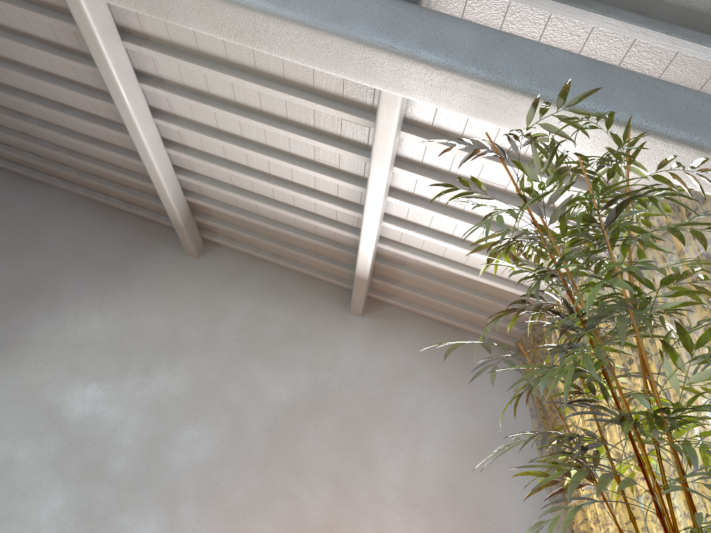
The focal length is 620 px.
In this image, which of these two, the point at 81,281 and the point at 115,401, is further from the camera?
the point at 81,281

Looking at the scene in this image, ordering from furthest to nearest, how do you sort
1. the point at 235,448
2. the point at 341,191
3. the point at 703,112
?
the point at 235,448
the point at 341,191
the point at 703,112

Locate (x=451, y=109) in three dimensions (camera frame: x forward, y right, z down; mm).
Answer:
(2900, 453, -741)

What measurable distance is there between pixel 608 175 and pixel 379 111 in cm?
168

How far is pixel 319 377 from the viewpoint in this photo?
21.8 ft

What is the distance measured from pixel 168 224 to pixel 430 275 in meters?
3.09

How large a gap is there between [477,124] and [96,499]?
5.09 metres

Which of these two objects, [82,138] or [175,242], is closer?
[82,138]

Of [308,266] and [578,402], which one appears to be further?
[308,266]

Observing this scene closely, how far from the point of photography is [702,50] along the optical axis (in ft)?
9.07

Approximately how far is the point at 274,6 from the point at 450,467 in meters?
5.02

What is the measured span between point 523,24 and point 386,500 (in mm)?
4765

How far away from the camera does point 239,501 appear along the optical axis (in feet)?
20.0

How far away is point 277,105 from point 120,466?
4.06 meters

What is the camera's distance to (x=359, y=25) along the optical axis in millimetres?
2732

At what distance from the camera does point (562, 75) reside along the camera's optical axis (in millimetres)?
2680

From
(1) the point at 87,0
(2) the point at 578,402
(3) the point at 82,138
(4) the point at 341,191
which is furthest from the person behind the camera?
(3) the point at 82,138

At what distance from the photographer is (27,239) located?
23.3ft

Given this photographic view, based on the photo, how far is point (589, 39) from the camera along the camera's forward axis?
118 inches

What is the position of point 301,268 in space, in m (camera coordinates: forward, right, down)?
(6.84, -0.60, 0.02)

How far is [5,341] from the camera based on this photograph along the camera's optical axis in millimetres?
6617

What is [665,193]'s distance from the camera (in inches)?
79.3

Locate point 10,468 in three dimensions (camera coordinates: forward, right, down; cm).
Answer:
(612, -343, 200)
